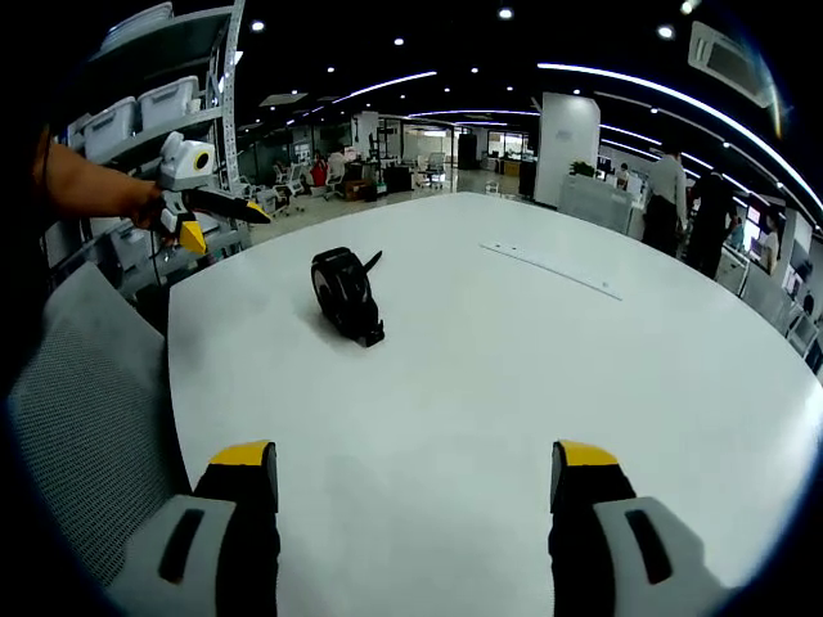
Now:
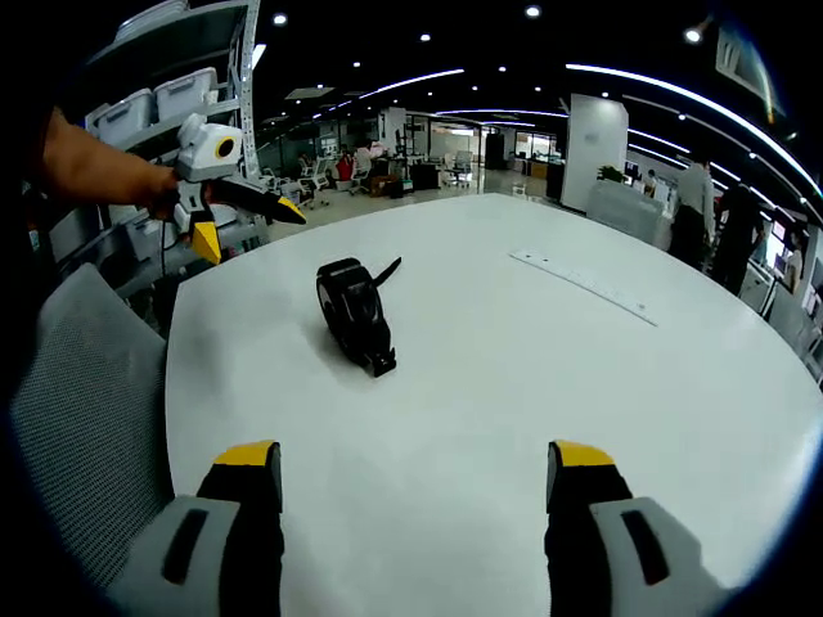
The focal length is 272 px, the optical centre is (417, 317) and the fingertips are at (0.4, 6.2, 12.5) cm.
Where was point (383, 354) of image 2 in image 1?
[372, 328]
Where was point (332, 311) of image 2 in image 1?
[328, 293]
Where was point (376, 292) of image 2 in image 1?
[365, 275]
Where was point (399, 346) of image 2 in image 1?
[386, 322]
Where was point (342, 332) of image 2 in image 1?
[337, 310]
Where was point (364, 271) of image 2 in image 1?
[354, 257]
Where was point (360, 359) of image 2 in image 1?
[353, 334]
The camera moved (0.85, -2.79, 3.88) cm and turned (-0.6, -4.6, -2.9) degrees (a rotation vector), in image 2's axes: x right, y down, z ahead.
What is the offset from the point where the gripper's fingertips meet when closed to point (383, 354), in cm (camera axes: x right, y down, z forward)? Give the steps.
Match in image 1: (372, 328)
Lens distortion: small
Without the rotation = (372, 328) rotated by (0.6, 4.6, 2.9) degrees = (394, 323)
Shift in y = 323 − 354 = -31 px
Pixels from centre = 323 − 317 = 6 px
Depth = (focal length × move down − pixels from centre × move ahead) / shift = (272 × (-2.79) − 6 × 3.88) / (-31) = (-758.88 − 23.28) / (-31) = -782.16 / (-31) = 25.2 cm
Right of the camera ≈ -3.3 cm
Down from the camera ≈ 3.5 cm
Offset = (right, down, depth) − fingertips = (-3.3, 3.5, 25.2) − (0.4, 6.2, 12.5) = (-3.7, -2.7, 12.7) cm
Would closing now pinch that exact spot? no
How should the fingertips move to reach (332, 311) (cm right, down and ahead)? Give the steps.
Match in image 1: (328, 293)
Lens distortion: too large to triangulate
Depth by eye ≈ 25.9 cm
Right of the camera ≈ -8.4 cm
Down from the camera ≈ -0.6 cm
Offset = (right, down, depth) − fingertips = (-8.4, -0.6, 25.9) − (0.4, 6.2, 12.5) = (-8.8, -6.8, 13.4) cm
Would closing now pinch that exact spot? no
